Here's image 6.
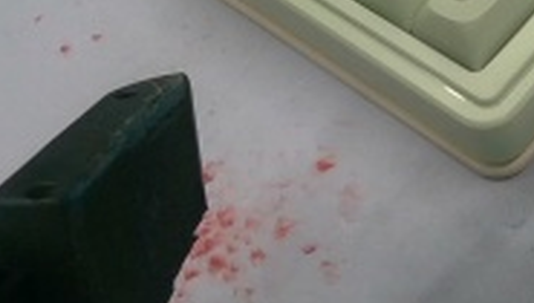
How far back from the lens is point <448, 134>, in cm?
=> 12.5 centimetres
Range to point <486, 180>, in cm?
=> 12.8 centimetres
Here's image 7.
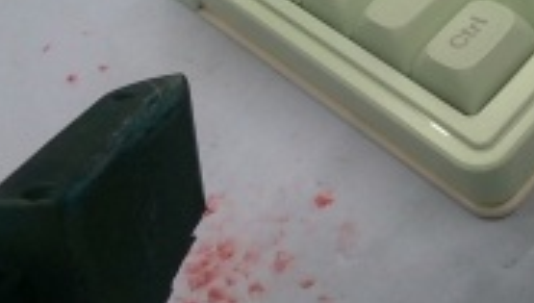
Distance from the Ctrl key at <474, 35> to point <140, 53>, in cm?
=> 12.5 centimetres
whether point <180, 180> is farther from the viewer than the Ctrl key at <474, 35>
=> Nope
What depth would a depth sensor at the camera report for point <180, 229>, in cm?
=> 9.9 centimetres
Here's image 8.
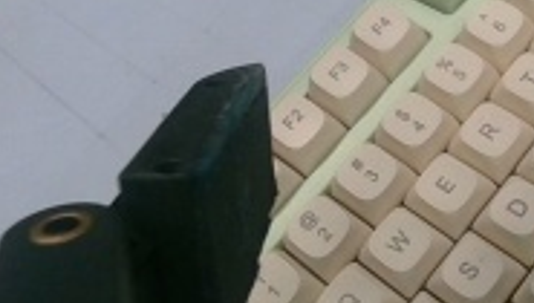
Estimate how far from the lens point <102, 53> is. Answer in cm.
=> 29.8 centimetres
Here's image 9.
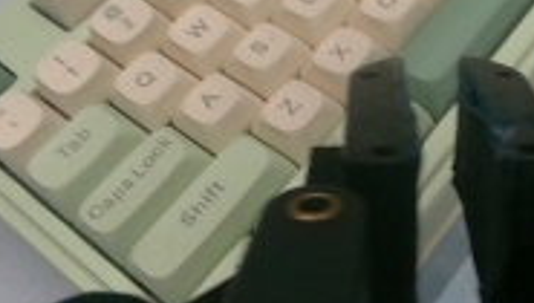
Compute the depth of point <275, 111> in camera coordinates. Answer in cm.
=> 15.1 centimetres
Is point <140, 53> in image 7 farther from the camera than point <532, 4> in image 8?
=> Yep
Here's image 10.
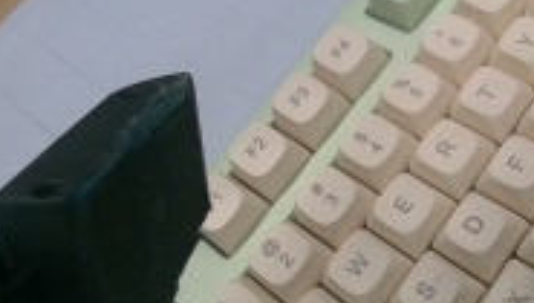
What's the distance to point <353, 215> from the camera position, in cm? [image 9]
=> 7.6 centimetres
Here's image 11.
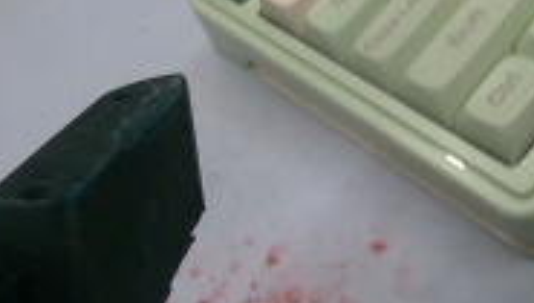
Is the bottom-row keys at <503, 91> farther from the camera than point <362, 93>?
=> Nope
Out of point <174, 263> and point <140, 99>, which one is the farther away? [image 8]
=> Point <140, 99>
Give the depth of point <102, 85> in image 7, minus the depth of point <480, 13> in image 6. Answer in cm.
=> 10.2 centimetres
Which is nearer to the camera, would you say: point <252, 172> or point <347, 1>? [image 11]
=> Point <347, 1>
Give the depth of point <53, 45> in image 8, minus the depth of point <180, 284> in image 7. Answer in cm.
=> 15.6 centimetres
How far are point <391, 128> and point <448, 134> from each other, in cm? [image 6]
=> 2.2 centimetres
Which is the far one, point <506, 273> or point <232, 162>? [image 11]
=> Point <232, 162>
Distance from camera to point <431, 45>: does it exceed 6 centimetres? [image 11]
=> Yep
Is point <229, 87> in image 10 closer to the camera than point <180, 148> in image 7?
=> Nope
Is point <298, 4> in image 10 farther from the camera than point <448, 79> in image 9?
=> Yep
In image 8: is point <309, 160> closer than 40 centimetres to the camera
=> Yep
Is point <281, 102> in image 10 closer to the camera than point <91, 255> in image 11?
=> Nope
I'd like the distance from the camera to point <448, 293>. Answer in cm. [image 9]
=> 14.5 centimetres
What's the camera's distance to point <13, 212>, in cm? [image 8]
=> 26.8 centimetres
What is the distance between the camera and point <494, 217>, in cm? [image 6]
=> 12.3 centimetres
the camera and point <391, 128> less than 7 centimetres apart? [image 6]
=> Nope
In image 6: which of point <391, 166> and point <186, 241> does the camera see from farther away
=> Point <391, 166>
